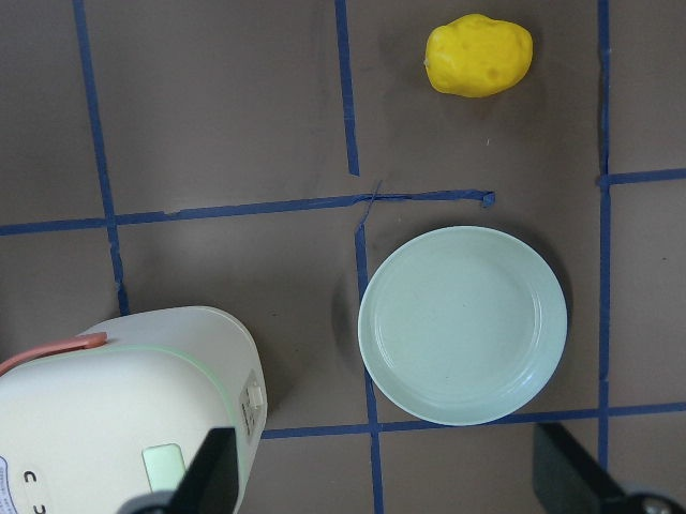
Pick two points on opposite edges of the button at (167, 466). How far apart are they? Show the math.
Physical span ≈ 2.6 cm
Endpoints: (146, 472), (183, 463)
Span in the image = √((183 − 146)² + (472 − 463)²) = 38 px
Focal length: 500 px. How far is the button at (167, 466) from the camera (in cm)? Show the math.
Depth = focal length × physical span ÷ span in the image = 500 × 2.6 ÷ 38 = 34.2 cm
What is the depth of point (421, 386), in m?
0.50
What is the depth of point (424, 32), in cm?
45.3
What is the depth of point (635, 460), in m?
0.52
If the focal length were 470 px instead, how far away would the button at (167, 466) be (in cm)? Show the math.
Depth = focal length × physical span ÷ span in the image = 470 × 2.6 ÷ 38 = 32.2 cm
